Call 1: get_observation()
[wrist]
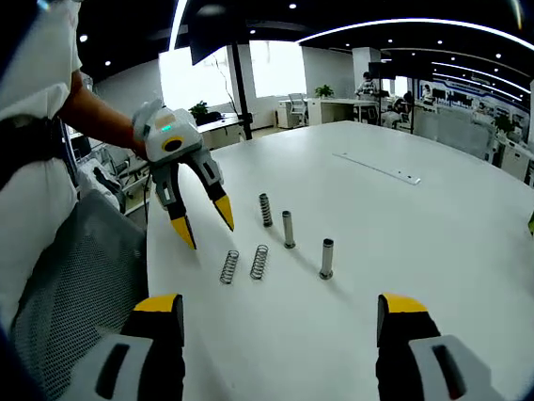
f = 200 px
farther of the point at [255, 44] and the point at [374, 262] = The point at [255, 44].
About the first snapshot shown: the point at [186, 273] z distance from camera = 263 mm.
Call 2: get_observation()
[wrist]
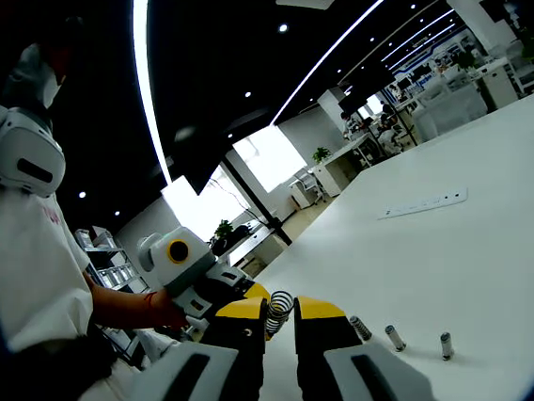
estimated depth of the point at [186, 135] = 1102 mm.
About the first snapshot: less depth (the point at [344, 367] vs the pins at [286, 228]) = The point at [344, 367].
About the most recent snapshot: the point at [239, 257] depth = 980 mm.
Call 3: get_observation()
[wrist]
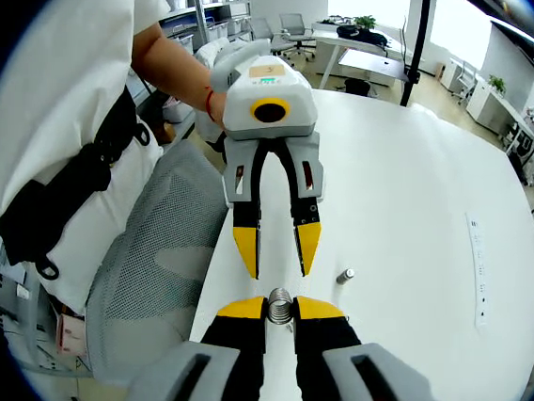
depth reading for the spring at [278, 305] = 105 mm.
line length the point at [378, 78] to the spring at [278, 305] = 3154 mm.
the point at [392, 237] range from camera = 314 mm.
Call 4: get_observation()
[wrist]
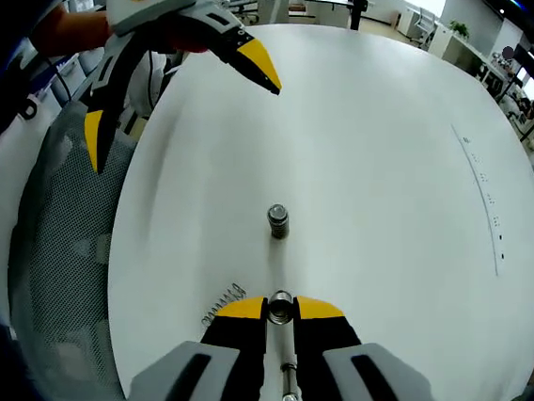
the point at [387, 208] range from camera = 189 mm.
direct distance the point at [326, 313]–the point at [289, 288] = 91 mm.
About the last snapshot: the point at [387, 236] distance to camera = 177 mm.
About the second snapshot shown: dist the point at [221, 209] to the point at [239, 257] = 3817 mm.
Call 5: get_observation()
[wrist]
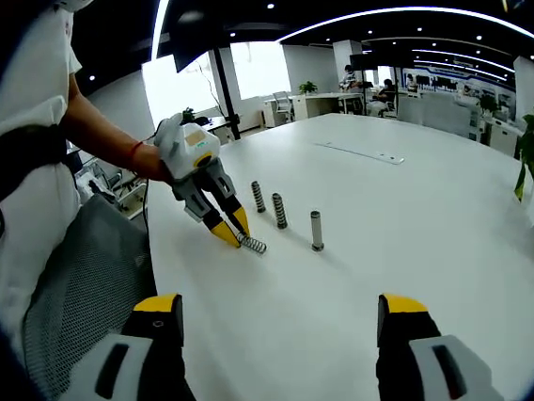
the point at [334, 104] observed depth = 3810 mm.
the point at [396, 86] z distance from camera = 2003 mm.
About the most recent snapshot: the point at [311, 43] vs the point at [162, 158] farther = The point at [311, 43].
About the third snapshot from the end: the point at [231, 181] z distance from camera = 177 mm.
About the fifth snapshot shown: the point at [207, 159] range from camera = 244 mm.
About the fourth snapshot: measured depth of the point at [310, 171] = 214 mm.
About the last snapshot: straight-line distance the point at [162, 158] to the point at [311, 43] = 6713 mm.
